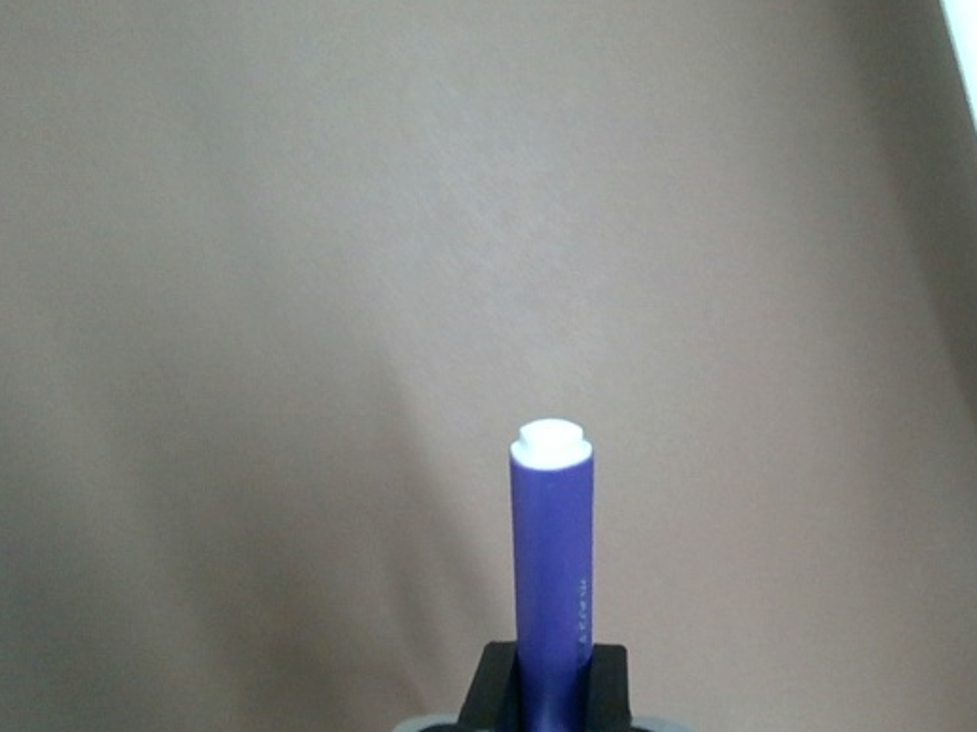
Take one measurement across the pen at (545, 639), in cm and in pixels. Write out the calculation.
Actual size ≈ 1.5 cm
Edge pixels: (516, 639), (592, 639)
Size in the image = 592 − 516 = 76 px
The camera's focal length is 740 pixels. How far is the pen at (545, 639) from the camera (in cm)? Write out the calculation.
Depth = focal length × actual size ÷ size in the image = 740 × 1.5 ÷ 76 = 14.6 cm
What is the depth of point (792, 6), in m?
0.374
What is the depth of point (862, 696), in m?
0.417
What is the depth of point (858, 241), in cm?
39.2
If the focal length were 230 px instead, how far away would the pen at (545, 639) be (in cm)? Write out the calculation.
Depth = focal length × actual size ÷ size in the image = 230 × 1.5 ÷ 76 = 4.5 cm
